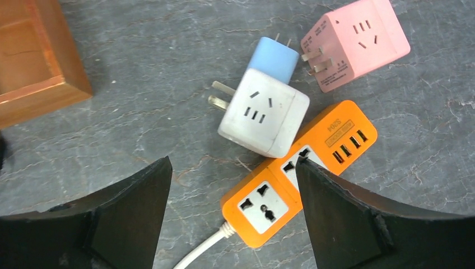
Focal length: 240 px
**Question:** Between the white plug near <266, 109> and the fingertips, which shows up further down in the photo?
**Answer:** the fingertips

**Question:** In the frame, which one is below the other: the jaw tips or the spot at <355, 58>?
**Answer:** the jaw tips

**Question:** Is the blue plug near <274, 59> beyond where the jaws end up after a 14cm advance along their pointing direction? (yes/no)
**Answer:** no

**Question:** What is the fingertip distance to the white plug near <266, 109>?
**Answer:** 5.9cm

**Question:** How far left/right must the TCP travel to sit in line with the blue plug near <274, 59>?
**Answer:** 3.7cm to the right

